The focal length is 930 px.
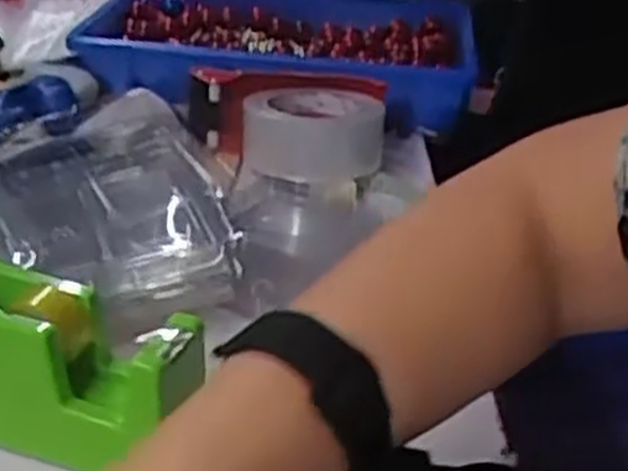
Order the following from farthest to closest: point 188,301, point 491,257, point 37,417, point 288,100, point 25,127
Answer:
point 288,100 → point 25,127 → point 188,301 → point 37,417 → point 491,257

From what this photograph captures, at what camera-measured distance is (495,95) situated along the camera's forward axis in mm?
1318

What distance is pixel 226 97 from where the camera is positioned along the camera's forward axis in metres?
0.743

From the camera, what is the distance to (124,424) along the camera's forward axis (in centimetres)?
43.2

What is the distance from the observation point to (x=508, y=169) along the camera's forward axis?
0.383 metres

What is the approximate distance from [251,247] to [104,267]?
118 millimetres

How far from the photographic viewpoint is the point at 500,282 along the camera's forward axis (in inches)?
14.70

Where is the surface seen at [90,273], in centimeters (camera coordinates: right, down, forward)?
(-12.8, 2.2, 53.2)

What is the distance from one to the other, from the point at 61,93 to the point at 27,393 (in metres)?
0.387

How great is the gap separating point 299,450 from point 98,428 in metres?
0.154

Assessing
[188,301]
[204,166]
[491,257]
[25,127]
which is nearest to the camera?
[491,257]

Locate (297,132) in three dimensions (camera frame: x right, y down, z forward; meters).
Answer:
(-0.013, -0.076, 0.693)

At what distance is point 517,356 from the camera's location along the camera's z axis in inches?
14.97

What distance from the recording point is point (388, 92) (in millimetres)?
793

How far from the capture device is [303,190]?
697mm

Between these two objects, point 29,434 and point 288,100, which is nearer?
point 29,434

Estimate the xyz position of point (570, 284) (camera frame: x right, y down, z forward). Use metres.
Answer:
(0.103, 0.020, 0.373)

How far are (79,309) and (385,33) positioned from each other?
63.5 cm

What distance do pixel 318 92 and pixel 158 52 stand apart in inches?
5.81

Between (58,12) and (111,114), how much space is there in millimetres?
306

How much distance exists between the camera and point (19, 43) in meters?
0.898

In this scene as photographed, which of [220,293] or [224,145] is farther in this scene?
[224,145]

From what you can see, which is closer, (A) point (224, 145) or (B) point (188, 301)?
(B) point (188, 301)
